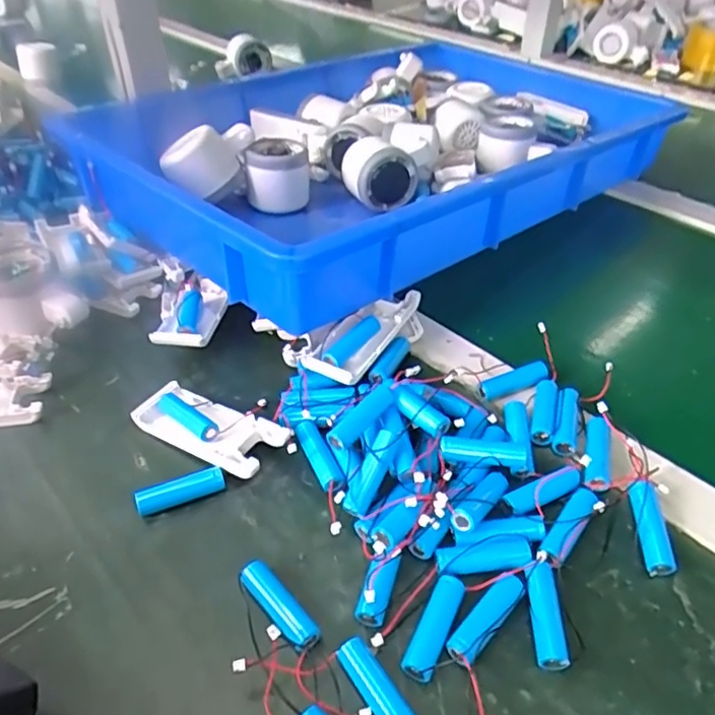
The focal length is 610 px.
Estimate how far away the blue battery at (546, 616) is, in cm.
30.0
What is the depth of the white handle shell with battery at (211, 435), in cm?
38.5
